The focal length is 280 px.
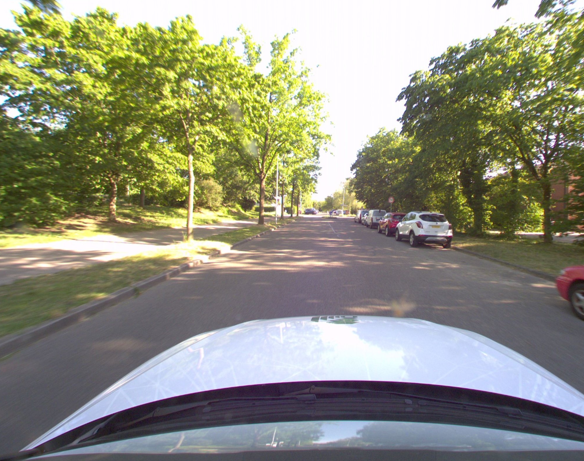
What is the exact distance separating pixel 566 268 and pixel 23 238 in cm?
1582

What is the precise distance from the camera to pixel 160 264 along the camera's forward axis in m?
7.86

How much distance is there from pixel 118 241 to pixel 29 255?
11.2 ft

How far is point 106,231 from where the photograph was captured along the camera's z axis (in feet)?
49.9

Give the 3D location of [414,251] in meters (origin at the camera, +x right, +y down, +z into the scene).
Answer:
(4.87, 0.83, 10.77)

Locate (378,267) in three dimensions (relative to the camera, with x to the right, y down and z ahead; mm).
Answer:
(2338, 972, 7458)

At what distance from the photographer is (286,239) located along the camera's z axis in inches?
604

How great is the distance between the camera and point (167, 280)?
688 cm

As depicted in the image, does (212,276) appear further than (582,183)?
No

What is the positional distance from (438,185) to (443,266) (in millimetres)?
11332

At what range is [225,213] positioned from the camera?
36.2 m

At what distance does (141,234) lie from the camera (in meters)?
15.1

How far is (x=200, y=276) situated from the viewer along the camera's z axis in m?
7.02

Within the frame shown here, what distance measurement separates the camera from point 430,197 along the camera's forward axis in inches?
799

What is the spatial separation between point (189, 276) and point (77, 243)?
660 cm

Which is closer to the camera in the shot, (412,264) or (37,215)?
(412,264)

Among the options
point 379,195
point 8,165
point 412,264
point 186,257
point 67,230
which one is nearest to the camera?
point 412,264

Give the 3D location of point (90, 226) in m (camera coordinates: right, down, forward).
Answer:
(-10.17, -0.30, 16.21)

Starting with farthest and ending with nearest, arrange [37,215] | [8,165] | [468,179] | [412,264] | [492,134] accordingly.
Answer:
[468,179]
[37,215]
[8,165]
[492,134]
[412,264]

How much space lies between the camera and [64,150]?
1407 cm

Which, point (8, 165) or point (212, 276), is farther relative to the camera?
point (8, 165)

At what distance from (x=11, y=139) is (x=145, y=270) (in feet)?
31.6

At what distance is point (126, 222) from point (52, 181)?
19.0ft
